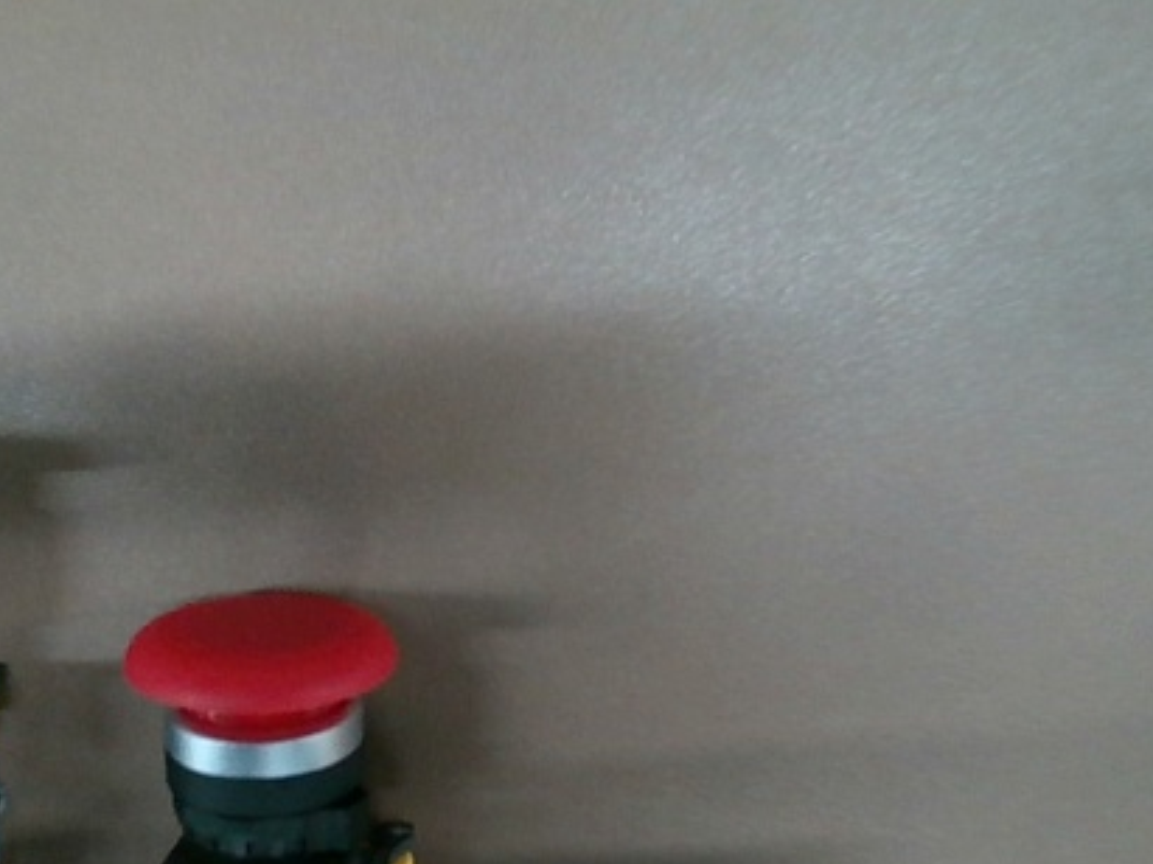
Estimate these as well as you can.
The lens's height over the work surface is 167 mm.
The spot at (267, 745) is 27 mm above the work surface.
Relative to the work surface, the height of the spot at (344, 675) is 22 mm.
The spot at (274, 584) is 0 mm above the work surface.
